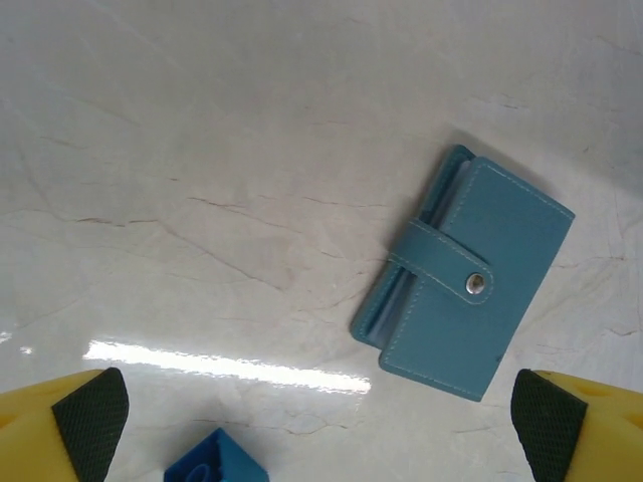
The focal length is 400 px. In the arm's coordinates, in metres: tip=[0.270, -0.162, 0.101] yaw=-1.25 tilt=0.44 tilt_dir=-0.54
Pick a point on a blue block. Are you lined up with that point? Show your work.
Blue block: at (216, 462)
Where the gripper would land: (252, 292)
Gap right in the picture: about -0.021 m
Gap up in the picture: about -0.069 m
Picture right, in the arm's axes = (cos(yaw), sin(yaw)) = (cos(-1.25), sin(-1.25)) = (0.315, -0.949)
Picture up, in the arm's axes = (-sin(yaw), cos(yaw)) = (0.949, 0.315)
Move = gap right * picture right + gap up * picture up = -0.021 * (0.315, -0.949) + (-0.069) * (0.949, 0.315) = (-0.072, -0.002) m
Target = tip + move = (0.270, -0.162) + (-0.072, -0.002) = (0.198, -0.164) m
Length of the move = sqrt((-0.072)^2 + (-0.002)^2) = 0.072 m
Lined up (within 0.02 m)? 0.072 >= 0.02, so no
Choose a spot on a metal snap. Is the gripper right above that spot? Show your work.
Metal snap: at (476, 284)
Where the gripper would land: (252, 292)
Gap right in the picture: about 0.096 m
Gap up in the picture: about 0.001 m
Picture right, in the arm's axes = (cos(yaw), sin(yaw)) = (cos(-1.25), sin(-1.25)) = (0.315, -0.949)
Picture up, in the arm's axes = (-sin(yaw), cos(yaw)) = (0.949, 0.315)
Move = gap right * picture right + gap up * picture up = 0.096 * (0.315, -0.949) + 0.001 * (0.949, 0.315) = (0.031, -0.091) m
Target = tip + move = (0.270, -0.162) + (0.031, -0.091) = (0.301, -0.253) m
Length of the move = sqrt(0.031^2 + (-0.091)^2) = 0.096 m
Lined up (within 0.02 m)? 0.096 >= 0.02, so no
